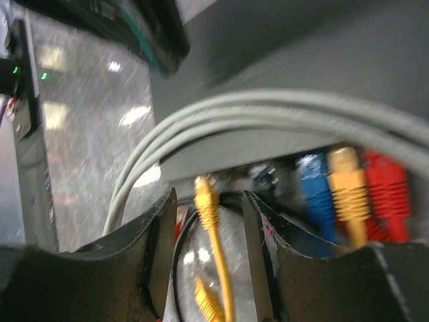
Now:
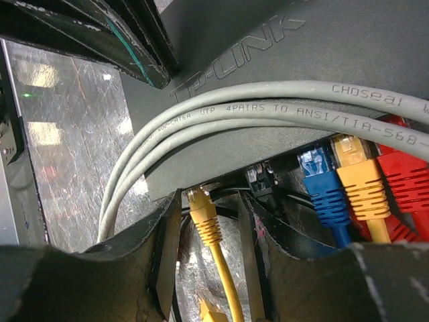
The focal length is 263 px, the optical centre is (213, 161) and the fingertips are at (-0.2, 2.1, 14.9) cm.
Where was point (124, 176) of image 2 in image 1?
[139, 162]
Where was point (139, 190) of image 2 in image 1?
[152, 174]
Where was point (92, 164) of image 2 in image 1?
[107, 147]
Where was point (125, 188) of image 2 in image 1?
[139, 173]
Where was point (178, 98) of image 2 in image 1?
[200, 94]
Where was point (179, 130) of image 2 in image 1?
[197, 125]
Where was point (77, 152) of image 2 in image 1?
[93, 134]
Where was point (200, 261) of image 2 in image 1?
[199, 244]
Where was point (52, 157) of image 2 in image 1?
[66, 138]
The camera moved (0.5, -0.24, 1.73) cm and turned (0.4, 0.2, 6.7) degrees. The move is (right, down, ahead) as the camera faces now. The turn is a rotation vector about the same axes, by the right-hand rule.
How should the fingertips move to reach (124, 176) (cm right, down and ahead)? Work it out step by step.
In image 1: (139, 162)
Lens distortion: small
Without the rotation = (139, 162) rotated by (-0.4, -0.2, -6.7) degrees = (139, 173)
Disparity in x = 139 − 124 = 15 px
Pixels from centre = 139 − 213 = -74 px
Depth = (focal length × move right − pixels from centre × move ahead) ÷ disparity = (263 × 0.5 − (-74) × 1.73) ÷ 15 = (131.5 − (-128.02)) ÷ 15 = 259.52 ÷ 15 = 17.3 cm
Right of the camera = (x − centre x) × depth ÷ focal length = (124 − 213) × 17.3 ÷ 263 = -5.9 cm
Down from the camera = (y − centre y) × depth ÷ focal length = (176 − 161) × 17.3 ÷ 263 = 1.0 cm
Offset = (right, down, depth) − fingertips = (-5.9, 1.0, 17.3) − (-0.2, 2.1, 14.9) = (-5.7, -1.1, 2.4) cm
Would closing now pinch that exact spot? no
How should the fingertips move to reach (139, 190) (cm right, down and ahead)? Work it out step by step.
In image 1: (152, 174)
Lens distortion: small, but the shift is too small to rely on once the turn is undone
Depth by eye ≈ 21.6 cm
Right of the camera = (x − centre x) × depth ÷ focal length = (139 − 213) × 21.6 ÷ 263 = -6.1 cm
Down from the camera = (y − centre y) × depth ÷ focal length = (190 − 161) × 21.6 ÷ 263 = 2.4 cm
Offset = (right, down, depth) − fingertips = (-6.1, 2.4, 21.6) − (-0.2, 2.1, 14.9) = (-5.9, 0.3, 6.7) cm
Would closing now pinch that exact spot? no
